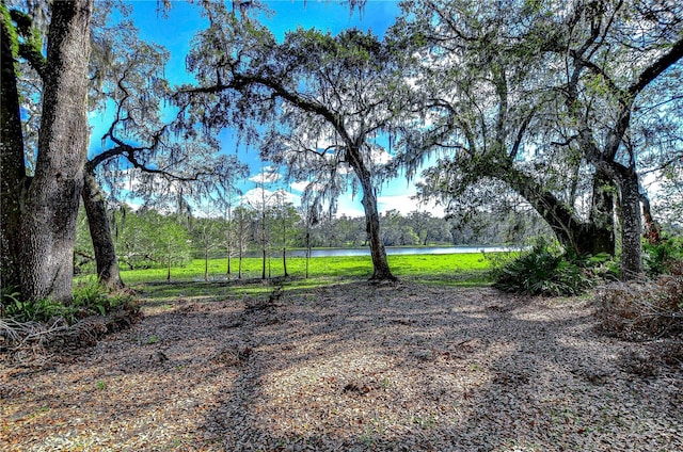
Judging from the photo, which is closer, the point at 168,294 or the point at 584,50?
the point at 584,50

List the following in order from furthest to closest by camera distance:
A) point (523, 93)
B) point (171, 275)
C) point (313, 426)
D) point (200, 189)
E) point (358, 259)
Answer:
point (358, 259) → point (171, 275) → point (200, 189) → point (523, 93) → point (313, 426)

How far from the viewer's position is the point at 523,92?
6414mm

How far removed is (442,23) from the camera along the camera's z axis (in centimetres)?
832

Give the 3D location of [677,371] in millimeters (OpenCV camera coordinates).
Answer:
(3118, 1353, 2830)

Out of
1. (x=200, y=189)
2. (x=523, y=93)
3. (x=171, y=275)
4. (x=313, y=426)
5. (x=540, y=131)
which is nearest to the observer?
(x=313, y=426)

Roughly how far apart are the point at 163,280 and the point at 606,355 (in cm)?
1454

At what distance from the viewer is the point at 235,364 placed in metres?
3.41

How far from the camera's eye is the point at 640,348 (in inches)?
137

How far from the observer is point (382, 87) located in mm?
8625

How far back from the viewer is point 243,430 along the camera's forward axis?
2.17 metres

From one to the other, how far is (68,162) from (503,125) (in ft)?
30.8

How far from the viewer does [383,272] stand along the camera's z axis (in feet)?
30.8

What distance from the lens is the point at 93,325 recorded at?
14.0ft

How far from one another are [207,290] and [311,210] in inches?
164

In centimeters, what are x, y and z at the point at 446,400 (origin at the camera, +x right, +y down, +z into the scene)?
(87, 145, 253)

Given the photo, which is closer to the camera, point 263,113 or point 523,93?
point 523,93

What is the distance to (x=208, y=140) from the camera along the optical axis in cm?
919

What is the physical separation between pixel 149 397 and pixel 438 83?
30.4 feet

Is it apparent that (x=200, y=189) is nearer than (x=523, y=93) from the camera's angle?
No

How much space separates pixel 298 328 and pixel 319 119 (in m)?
7.19

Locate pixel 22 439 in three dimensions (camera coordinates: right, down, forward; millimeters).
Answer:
(-2112, 1419, 2020)

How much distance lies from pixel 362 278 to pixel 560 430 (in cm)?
943
